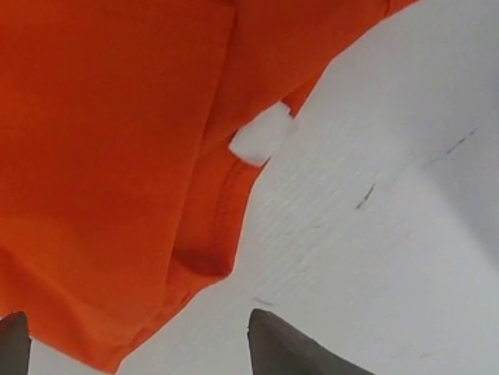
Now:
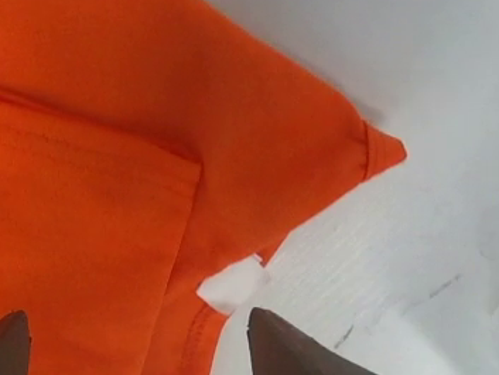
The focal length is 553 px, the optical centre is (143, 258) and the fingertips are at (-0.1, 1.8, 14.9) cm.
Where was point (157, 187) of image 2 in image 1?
[193, 36]
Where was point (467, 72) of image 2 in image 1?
out of view
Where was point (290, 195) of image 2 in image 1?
[317, 35]
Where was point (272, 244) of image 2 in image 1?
[300, 89]
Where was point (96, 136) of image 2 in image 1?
out of view
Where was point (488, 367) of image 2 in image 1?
out of view
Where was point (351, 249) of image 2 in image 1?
[373, 100]
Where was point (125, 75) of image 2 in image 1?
out of view
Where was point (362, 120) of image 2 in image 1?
out of view
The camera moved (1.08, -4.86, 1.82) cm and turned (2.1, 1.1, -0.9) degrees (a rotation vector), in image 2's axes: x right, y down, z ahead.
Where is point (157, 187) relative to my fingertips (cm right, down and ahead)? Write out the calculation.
Match in image 1: (193, 36)
Lens distortion: small
Corrected for the turn = (193, 36) rotated by (-2.1, -1.1, 0.9) degrees = (185, 60)
Shift in y = 60 - 187 = -127 px
Pixels from centre = 60 - 258 = -198 px
Depth = (focal length * move down - pixels from centre * move ahead) / shift = (553 * (-4.86) - (-198) * 1.82) / (-127) = (-2687.58 - (-360.36)) / (-127) = -2327.22 / (-127) = 18.3 cm
Right of the camera = (x - centre x) * depth / focal length = (157 - 143) * 18.3 / 553 = 0.5 cm
Down from the camera = (y - centre y) * depth / focal length = (187 - 258) * 18.3 / 553 = -2.3 cm
From the fingertips = (right, down, depth) - fingertips = (0.5, -2.3, 18.3) - (-0.1, 1.8, 14.9) = (0.6, -4.1, 3.4) cm
Between the fingers? no
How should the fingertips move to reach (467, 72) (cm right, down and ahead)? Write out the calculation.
Match in image 1: out of view, so can't triangulate
Estimated depth: about 17.3 cm
Right of the camera: about 10.3 cm
Down from the camera: about -5.9 cm
From the fingertips = (right, down, depth) - fingertips = (10.3, -5.9, 17.3) - (-0.1, 1.8, 14.9) = (10.4, -7.7, 2.4) cm
Between the fingers? no
